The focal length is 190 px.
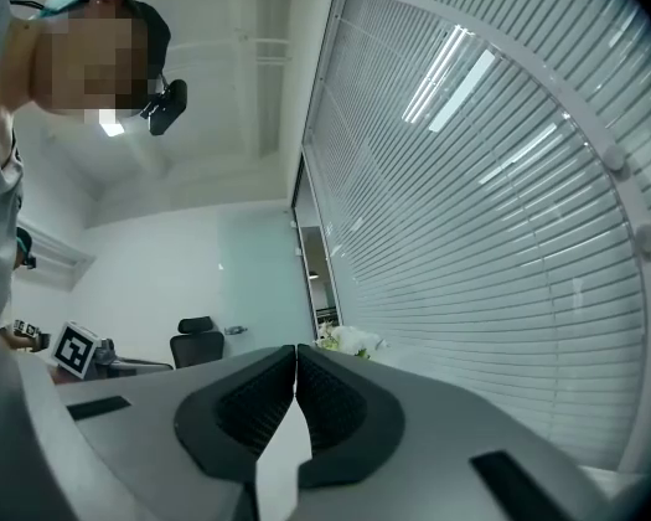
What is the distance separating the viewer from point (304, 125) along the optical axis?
1210 mm

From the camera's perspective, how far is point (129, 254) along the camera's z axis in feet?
4.997

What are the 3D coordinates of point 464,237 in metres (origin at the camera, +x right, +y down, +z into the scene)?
(0.315, -0.047, 0.378)

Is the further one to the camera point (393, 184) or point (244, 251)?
point (244, 251)

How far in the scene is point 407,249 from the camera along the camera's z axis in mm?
563

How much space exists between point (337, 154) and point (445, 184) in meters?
0.660

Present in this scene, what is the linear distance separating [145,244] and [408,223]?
2614 mm

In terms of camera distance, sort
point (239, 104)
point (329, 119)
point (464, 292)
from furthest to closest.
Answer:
point (239, 104), point (329, 119), point (464, 292)

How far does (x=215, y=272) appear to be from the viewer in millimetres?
1782

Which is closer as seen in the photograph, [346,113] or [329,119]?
[346,113]

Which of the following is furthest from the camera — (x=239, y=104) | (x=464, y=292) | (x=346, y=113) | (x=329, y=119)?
(x=239, y=104)

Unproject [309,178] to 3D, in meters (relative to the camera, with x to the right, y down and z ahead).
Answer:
(-0.111, -0.618, 1.314)

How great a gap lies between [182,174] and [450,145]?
3060 mm

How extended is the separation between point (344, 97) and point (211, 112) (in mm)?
2102

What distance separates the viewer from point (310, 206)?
2186 mm

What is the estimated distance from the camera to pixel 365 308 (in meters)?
0.835

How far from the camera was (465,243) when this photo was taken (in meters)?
0.377

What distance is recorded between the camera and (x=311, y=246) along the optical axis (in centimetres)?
218.5

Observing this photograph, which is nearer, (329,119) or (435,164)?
(435,164)

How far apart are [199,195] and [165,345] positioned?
1.882 metres

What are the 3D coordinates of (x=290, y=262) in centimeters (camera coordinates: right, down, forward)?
(-38.2, 2.3, 203.4)

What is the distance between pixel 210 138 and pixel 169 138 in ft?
1.932

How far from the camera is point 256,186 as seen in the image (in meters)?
2.293
